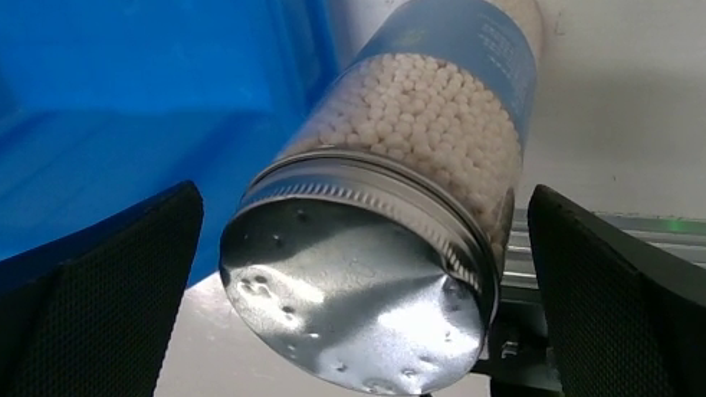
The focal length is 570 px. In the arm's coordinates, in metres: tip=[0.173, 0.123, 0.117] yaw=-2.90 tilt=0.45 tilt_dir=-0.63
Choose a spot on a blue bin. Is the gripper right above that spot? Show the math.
Blue bin: at (130, 39)
Going straight down, the gripper lands at: (363, 197)
Error right in the picture ≈ -0.161 m
Error up in the picture ≈ -0.015 m (measured parallel to the ground, though from here the point appears above the landing spot)
Picture right, in the arm's axes = (cos(yaw), sin(yaw)) = (cos(-2.90), sin(-2.90)) = (-0.971, -0.239)
Picture up, in the arm's axes = (-sin(yaw), cos(yaw)) = (0.239, -0.971)
Move = error right · picture right + error up · picture up = -0.161 · (-0.971, -0.239) + (-0.015) · (0.239, -0.971) = (0.153, 0.053) m
Goal = tip + move = (0.173, 0.123) + (0.153, 0.053) = (0.326, 0.176) m
Distance to move = √(0.153² + 0.053²) = 0.162 m
Lined up (within 0.02 m)? 0.162 ≥ 0.02, so no
